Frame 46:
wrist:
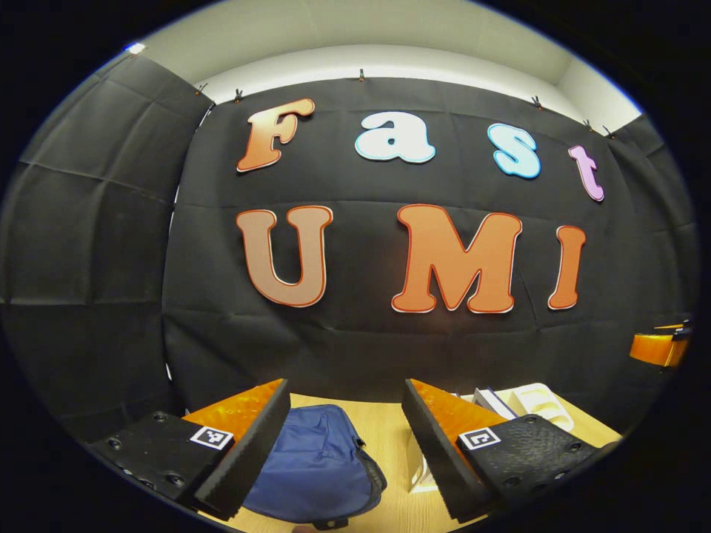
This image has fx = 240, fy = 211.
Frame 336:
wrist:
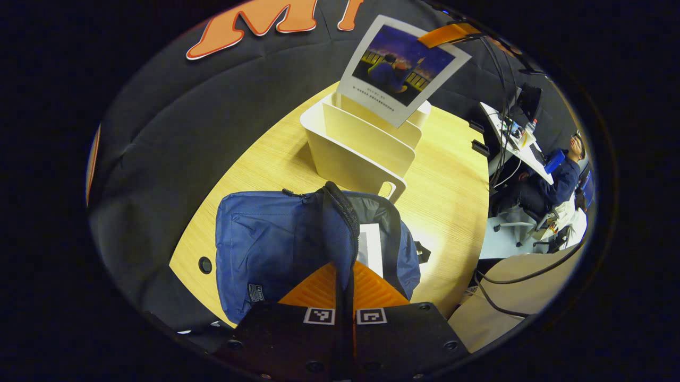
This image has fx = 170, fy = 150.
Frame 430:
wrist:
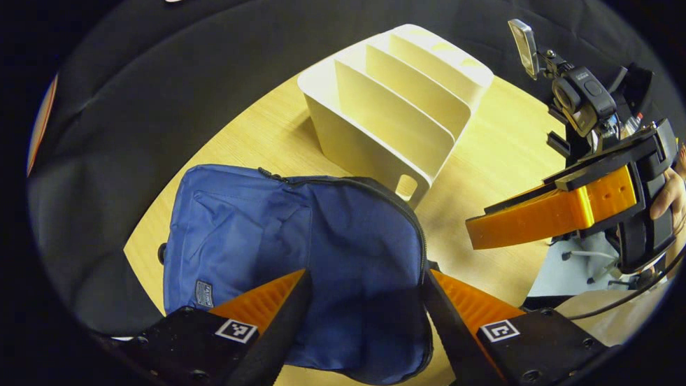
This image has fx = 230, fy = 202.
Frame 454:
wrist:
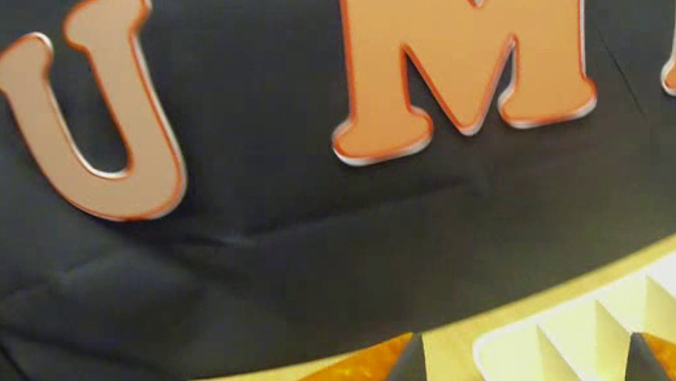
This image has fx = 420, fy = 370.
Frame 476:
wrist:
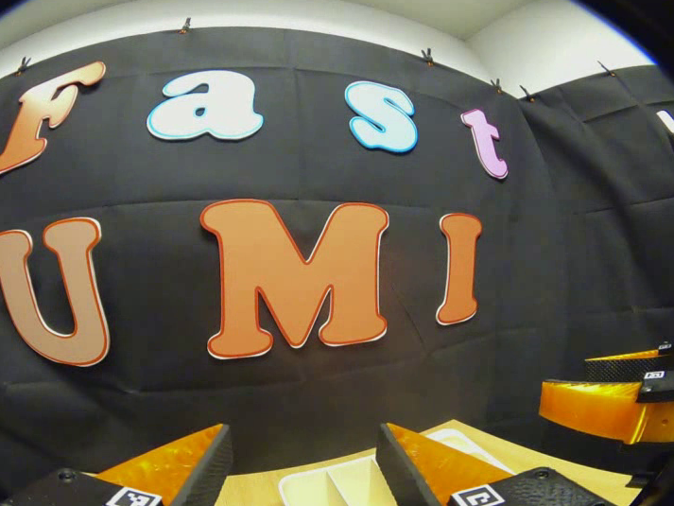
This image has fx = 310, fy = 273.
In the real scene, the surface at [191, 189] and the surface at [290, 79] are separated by 13.3 inches, point to point.
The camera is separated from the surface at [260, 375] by 19.9 inches.
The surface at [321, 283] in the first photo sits 26.5 inches from the camera.
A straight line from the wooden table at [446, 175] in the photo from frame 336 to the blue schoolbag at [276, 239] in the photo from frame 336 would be 19.6 inches long.
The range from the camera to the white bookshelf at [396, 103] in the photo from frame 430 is 12.0 inches.
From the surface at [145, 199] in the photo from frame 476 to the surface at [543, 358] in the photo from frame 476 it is 43.1 inches.
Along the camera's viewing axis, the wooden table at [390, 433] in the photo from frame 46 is 19.7 inches out.
